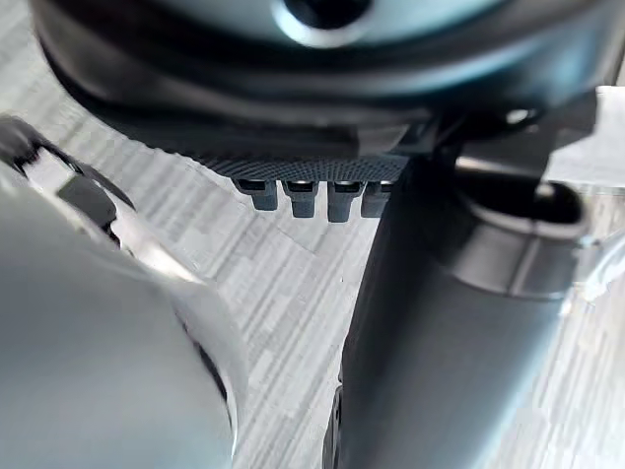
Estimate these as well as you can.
1. Say the depth of point (119, 306). Roughly is fine.
approx. 13 cm
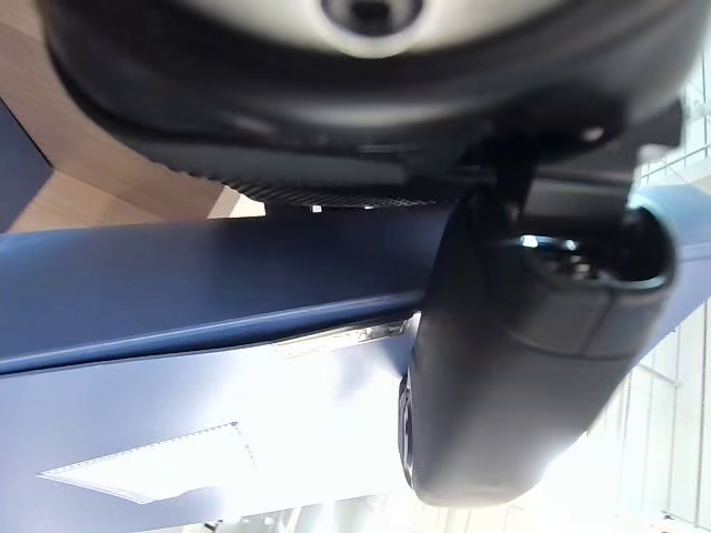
2. Say the depth of point (466, 136). Roughly is fine.
approx. 5 cm
